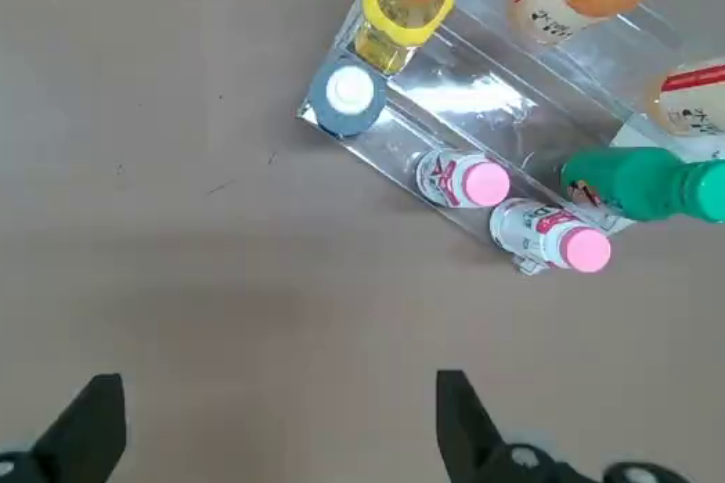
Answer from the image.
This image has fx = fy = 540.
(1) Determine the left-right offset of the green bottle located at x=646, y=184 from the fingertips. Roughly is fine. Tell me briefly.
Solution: Roughly 28 centimeters right.
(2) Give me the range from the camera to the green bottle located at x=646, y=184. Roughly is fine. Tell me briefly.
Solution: Approximately 43 centimeters.
